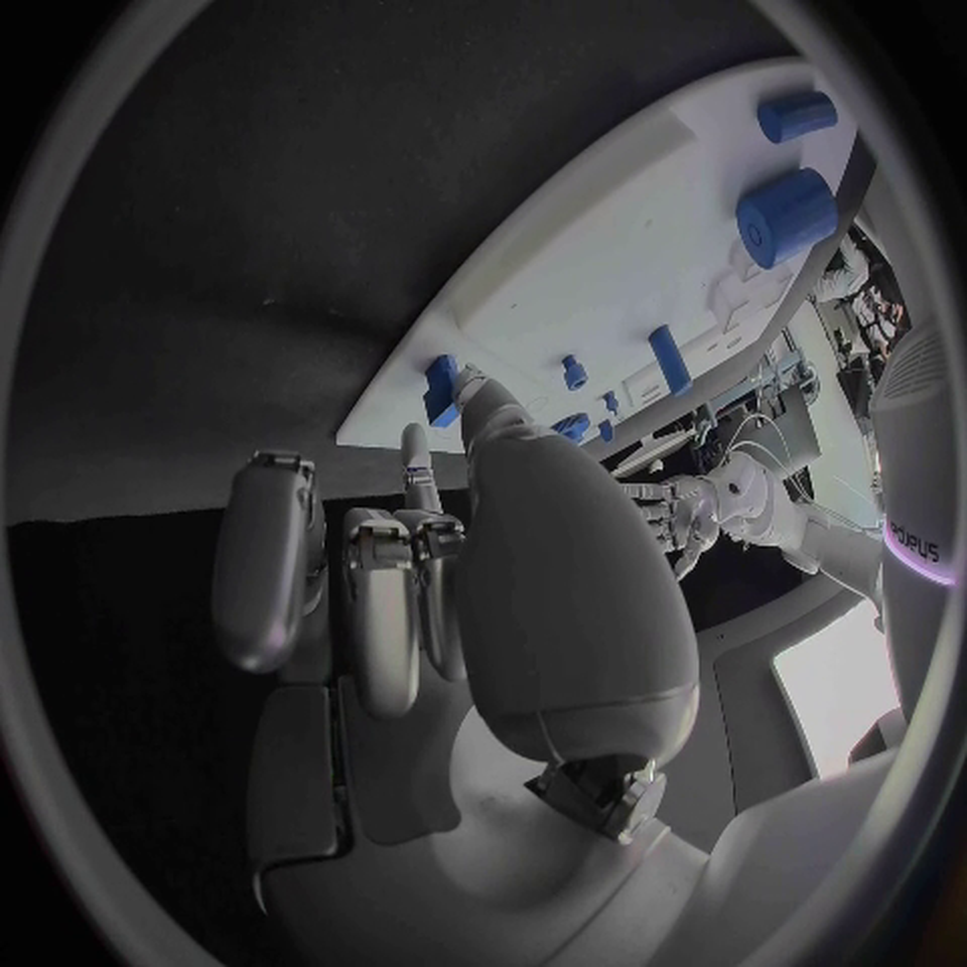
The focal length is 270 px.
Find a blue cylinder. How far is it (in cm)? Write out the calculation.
Position in the image: (673, 367)
Edges: (657, 330), (683, 391)
Size in pixels = √((683 − 657)² + (391 − 330)²) = 66 px
Actual size ≈ 3.6 cm
Distance from the camera = focal length × actual size ÷ size in pixels = 270 × 3.6 ÷ 66 = 14.7 cm
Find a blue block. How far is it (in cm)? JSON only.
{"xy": [442, 373], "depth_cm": 13.0}
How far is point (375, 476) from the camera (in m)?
0.256
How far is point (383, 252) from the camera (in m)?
0.081
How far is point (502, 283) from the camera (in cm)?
8.8
